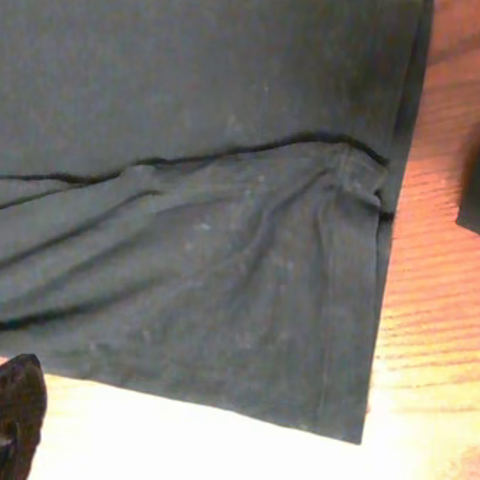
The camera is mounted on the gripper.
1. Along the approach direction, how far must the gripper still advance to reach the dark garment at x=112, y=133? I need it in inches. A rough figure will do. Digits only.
8
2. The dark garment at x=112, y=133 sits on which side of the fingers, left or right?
left
